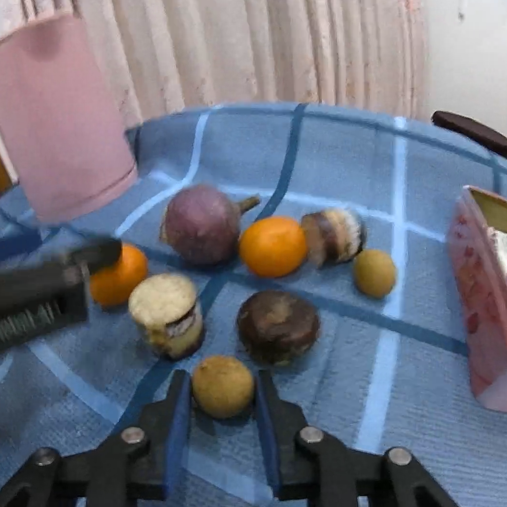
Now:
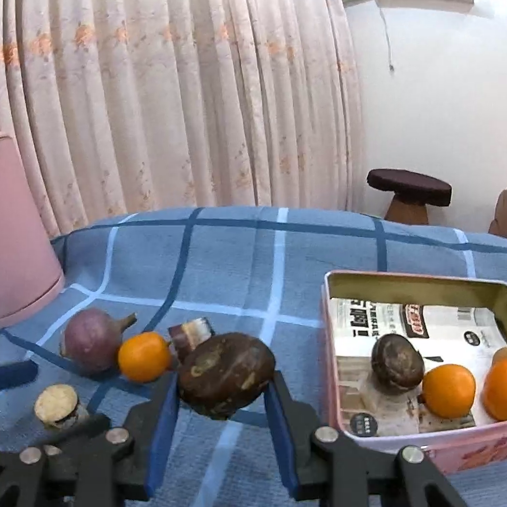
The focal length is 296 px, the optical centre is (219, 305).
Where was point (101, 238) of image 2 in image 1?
[186, 127]
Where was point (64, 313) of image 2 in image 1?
[143, 203]
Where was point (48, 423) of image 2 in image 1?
[154, 328]
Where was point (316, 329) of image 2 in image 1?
[444, 243]
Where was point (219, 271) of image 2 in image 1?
[336, 168]
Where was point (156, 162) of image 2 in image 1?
[218, 72]
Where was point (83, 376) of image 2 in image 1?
[186, 269]
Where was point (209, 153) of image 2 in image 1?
[274, 69]
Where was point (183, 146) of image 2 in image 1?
[247, 58]
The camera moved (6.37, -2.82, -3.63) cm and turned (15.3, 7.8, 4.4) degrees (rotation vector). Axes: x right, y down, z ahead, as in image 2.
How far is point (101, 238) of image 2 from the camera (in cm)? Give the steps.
In image 1: (186, 127)
Lens distortion: too large to triangulate
Depth by eye ≈ 36.3 cm
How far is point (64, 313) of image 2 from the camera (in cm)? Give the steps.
In image 1: (143, 203)
Lens distortion: too large to triangulate
Depth by eye ≈ 30.0 cm
